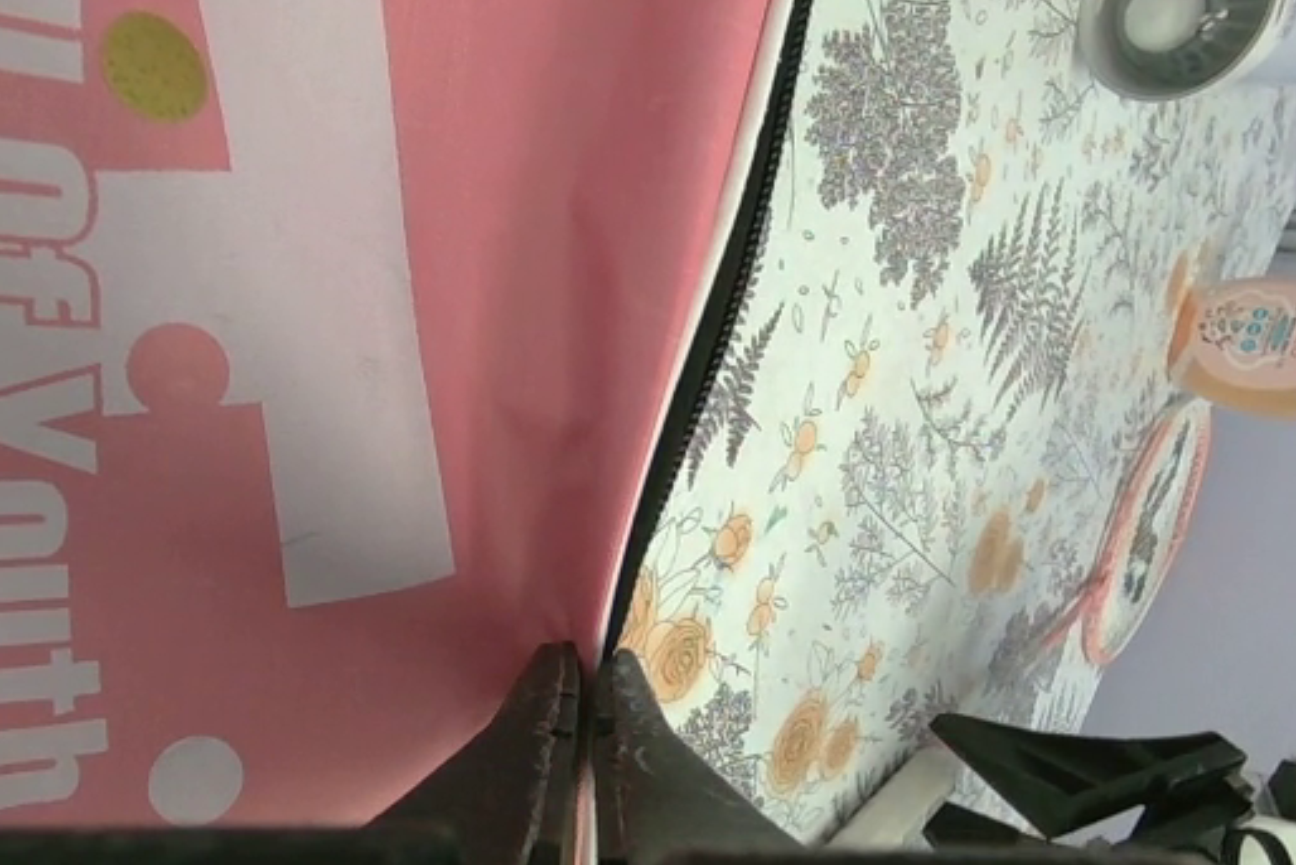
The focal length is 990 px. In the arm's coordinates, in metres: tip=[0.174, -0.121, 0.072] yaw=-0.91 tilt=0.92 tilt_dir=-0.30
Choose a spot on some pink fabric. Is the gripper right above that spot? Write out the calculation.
Pink fabric: pixel (568, 64)
Going straight down, the gripper lands at: (449, 604)
Error right in the image ≈ 0.021 m
Error up in the image ≈ 0.085 m
Image right, in the arm's axes = (cos(yaw), sin(yaw)) = (cos(-0.91), sin(-0.91)) = (0.614, -0.790)
Image up, in the arm's axes = (-sin(yaw), cos(yaw)) = (0.790, 0.614)
Move = error right · image right + error up · image up = 0.021 · (0.614, -0.790) + 0.085 · (0.790, 0.614) = (0.080, 0.036) m
New position = tip + move = (0.174, -0.121) + (0.080, 0.036) = (0.254, -0.085) m
Distance to move = √(0.080² + 0.036²) = 0.088 m
Lined up (within 0.02 m)? 0.088 ≥ 0.02, so no
